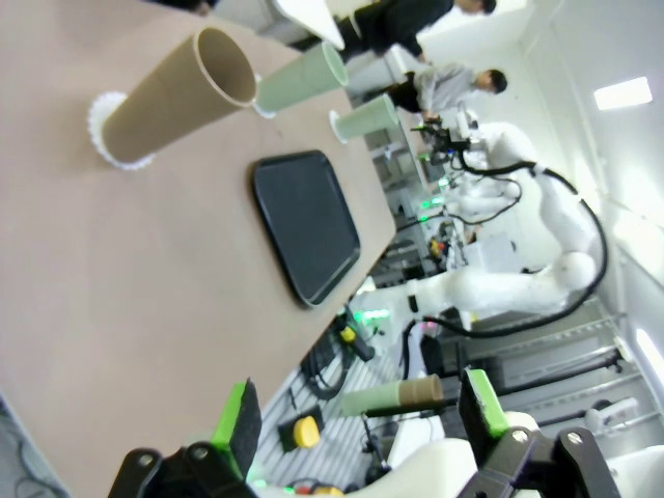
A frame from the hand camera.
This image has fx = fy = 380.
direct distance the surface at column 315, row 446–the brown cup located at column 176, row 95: 75cm
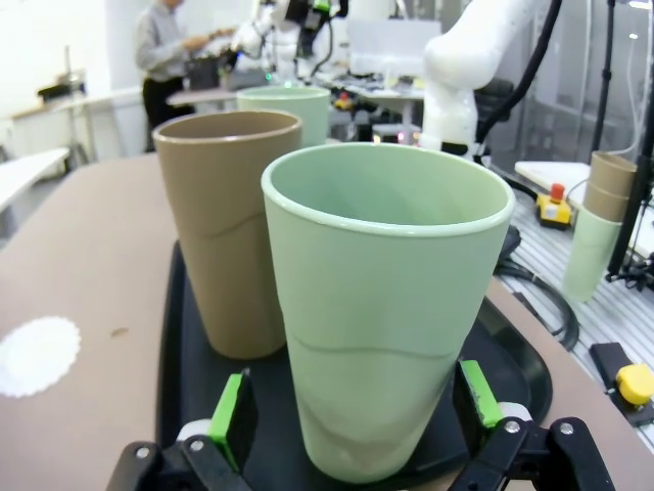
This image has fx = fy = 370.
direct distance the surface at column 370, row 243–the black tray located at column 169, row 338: 22cm
